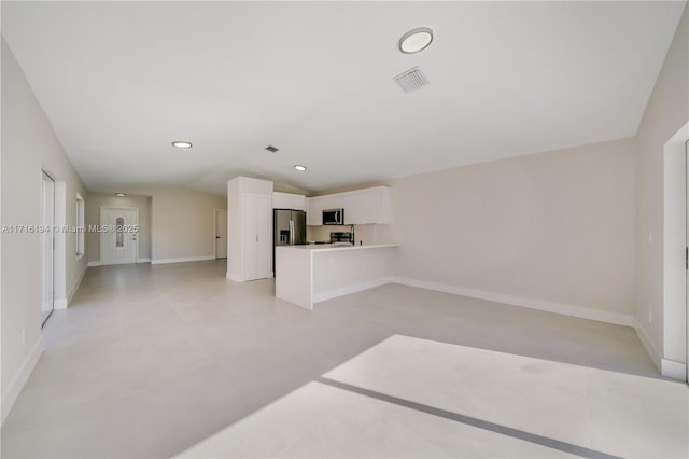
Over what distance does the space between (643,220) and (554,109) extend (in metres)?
1.54

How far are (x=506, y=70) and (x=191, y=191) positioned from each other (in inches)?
382

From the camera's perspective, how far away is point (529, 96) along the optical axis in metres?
2.72

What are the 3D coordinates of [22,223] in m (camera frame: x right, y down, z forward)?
(-2.46, -0.05, 1.98)

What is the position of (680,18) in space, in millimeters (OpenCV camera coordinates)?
(2297, -1437, 1771)

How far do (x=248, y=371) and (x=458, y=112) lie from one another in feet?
11.6

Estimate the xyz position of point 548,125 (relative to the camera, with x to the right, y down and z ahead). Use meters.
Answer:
(2.54, -1.29, 3.22)

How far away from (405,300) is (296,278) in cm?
185

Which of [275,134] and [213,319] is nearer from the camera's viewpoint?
[213,319]

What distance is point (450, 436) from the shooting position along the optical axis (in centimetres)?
146

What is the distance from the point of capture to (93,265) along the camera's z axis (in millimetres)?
8086

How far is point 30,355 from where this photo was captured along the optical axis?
2.12 m

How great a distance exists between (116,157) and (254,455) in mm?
5219

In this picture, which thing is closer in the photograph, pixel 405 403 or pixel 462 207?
pixel 405 403

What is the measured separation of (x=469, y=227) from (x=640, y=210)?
2.02 meters

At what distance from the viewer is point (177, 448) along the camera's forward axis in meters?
1.37

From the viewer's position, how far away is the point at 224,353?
8.00 ft

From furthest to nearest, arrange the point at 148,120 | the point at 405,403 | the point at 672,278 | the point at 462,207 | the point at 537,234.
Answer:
the point at 462,207, the point at 537,234, the point at 148,120, the point at 672,278, the point at 405,403

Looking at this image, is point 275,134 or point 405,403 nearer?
point 405,403

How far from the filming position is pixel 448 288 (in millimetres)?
4887

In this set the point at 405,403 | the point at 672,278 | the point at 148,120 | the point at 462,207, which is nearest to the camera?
the point at 405,403

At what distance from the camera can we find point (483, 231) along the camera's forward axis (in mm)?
4449

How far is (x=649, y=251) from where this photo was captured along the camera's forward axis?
260 centimetres
